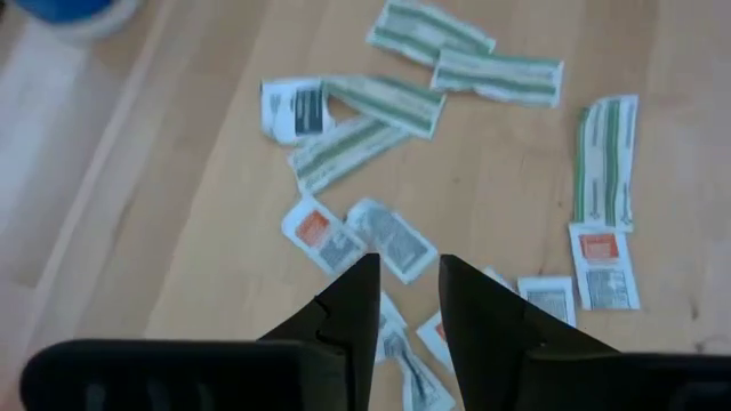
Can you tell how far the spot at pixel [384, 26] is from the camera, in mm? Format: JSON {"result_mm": 272}
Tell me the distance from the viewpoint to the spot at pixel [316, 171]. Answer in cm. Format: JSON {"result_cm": 25.4}
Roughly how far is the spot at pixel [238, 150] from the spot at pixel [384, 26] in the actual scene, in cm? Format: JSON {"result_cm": 14.0}
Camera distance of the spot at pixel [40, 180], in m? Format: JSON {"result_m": 0.279}
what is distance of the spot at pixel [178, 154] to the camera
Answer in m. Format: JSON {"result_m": 0.270}
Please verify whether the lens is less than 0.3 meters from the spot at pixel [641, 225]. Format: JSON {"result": true}
